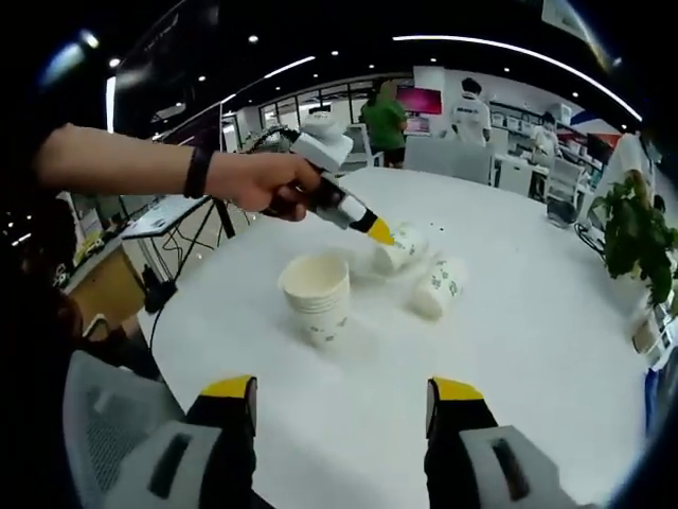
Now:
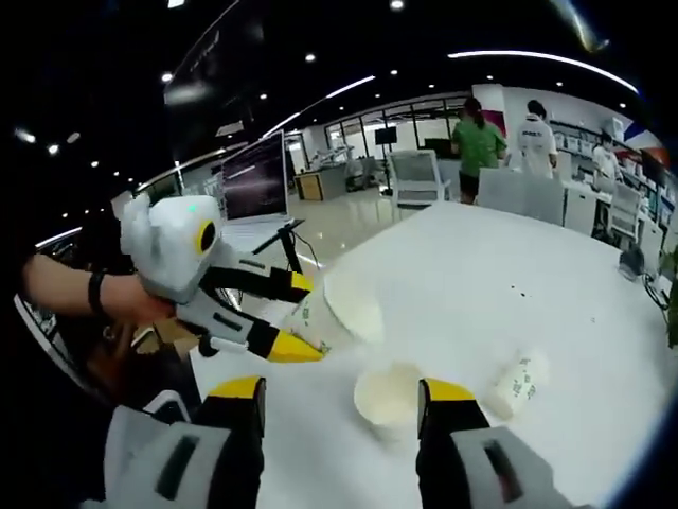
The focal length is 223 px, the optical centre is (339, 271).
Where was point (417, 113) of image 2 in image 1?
[354, 93]
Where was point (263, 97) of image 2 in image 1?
[201, 78]
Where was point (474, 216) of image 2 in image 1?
[400, 176]
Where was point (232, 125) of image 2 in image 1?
[170, 109]
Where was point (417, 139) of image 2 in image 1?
[352, 117]
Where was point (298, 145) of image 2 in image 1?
[231, 127]
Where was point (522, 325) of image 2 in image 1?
[444, 249]
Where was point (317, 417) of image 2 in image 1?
[257, 337]
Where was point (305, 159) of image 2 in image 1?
[238, 140]
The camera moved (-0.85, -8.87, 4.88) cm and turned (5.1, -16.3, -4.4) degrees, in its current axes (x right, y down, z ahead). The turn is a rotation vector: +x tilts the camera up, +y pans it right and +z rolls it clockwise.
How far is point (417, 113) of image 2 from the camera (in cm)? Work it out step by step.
Same point in image 1: (354, 93)
Lens distortion: too large to triangulate
Estimated depth ≈ 414.5 cm
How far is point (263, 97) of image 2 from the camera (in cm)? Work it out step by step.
Same point in image 1: (201, 78)
Lens distortion: too large to triangulate
Estimated depth ≈ 314.6 cm
